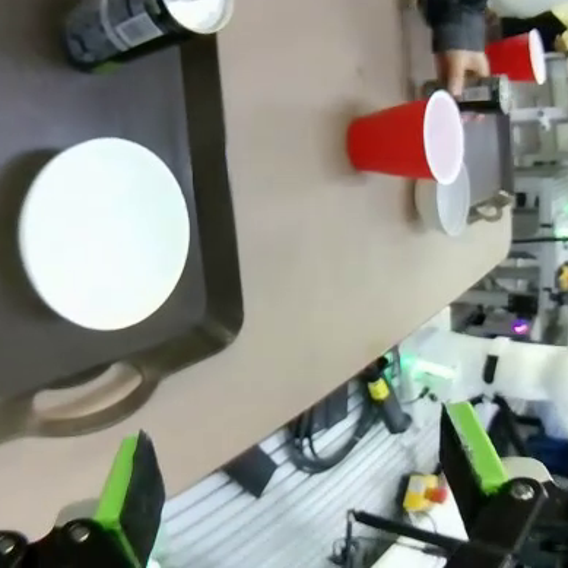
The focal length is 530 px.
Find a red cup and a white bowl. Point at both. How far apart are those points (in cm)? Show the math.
Red cup: pixel (412, 140), depth ≈ 52.7 cm
White bowl: pixel (441, 203), depth ≈ 72.8 cm
Difference in the image plane ≈ 11.5 cm
Depth difference = 72.8 - 52.7 = 20.1 cm
Total distance = sqrt(difference in the image plane^2 + depth difference^2) = sqrt(11.5^2 + 20.1^2) = 23.2 cm
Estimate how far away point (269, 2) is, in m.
0.508
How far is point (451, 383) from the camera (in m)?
0.996
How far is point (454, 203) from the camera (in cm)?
76.6
